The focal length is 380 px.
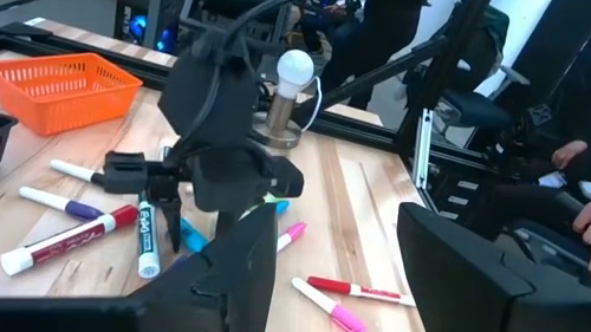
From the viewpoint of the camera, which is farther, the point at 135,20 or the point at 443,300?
the point at 135,20

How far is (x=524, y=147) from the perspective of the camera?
0.769 metres

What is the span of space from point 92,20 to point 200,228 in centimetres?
345.3

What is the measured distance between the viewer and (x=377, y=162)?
716 mm

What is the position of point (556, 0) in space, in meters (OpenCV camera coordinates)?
(1.759, -1.117, 2.479)

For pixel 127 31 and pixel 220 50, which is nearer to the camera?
pixel 220 50

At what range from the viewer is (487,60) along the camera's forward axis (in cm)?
255.5

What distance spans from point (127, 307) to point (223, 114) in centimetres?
24.2

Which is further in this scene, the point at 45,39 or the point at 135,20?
the point at 135,20

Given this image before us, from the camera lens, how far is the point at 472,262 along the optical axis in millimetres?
69

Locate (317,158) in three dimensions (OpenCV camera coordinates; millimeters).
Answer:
(37, -12, 652)

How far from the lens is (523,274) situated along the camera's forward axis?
65 millimetres

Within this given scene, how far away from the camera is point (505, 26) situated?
2535 millimetres

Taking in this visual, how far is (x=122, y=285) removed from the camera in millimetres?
348

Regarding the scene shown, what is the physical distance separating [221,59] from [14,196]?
0.960 feet

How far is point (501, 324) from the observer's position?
61mm

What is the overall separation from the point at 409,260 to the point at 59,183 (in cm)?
43.7

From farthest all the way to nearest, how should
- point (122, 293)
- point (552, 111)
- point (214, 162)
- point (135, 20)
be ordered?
point (135, 20) > point (552, 111) > point (122, 293) > point (214, 162)

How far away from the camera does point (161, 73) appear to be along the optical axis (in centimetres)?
71.7

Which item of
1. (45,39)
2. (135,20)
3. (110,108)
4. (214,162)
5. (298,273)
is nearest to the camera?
(214,162)

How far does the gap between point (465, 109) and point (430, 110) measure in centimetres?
196.7

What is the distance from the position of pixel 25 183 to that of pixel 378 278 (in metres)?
0.405

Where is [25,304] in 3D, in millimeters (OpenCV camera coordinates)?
(-25, 13, 36)
